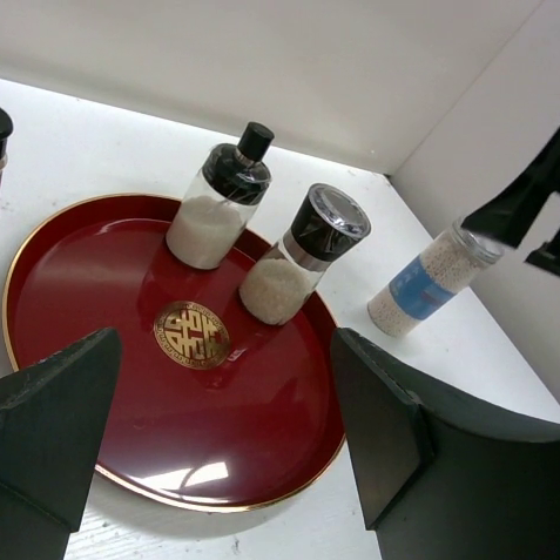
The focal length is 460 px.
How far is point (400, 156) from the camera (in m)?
0.889
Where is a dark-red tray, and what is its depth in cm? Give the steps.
Location: (224, 422)
Edge pixels: (66, 209), (296, 492)
Size in pixels = √((296 - 66)² + (492 - 209)²) = 365 px
True size ≈ 29.0 cm
Distance = focal length × true size / size in pixels = 460 × 29.0 / 365 = 36.5 cm
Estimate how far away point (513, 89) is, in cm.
73.6
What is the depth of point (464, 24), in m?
0.687
